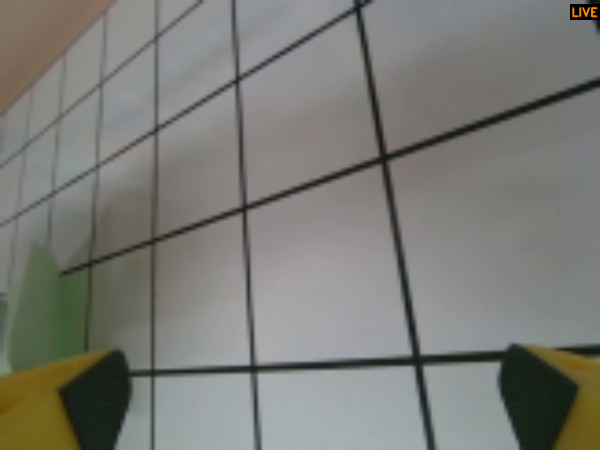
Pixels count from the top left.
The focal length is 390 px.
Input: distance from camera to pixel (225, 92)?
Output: Approx. 28.8 centimeters.
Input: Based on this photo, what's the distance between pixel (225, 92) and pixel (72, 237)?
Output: Approx. 23.6 centimeters.
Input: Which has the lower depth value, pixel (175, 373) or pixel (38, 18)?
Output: Pixel (175, 373).
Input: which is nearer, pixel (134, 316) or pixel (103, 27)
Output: Pixel (134, 316).
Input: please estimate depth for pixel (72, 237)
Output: Approx. 39.7 centimeters.
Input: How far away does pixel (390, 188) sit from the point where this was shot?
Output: Approx. 19.5 centimeters.
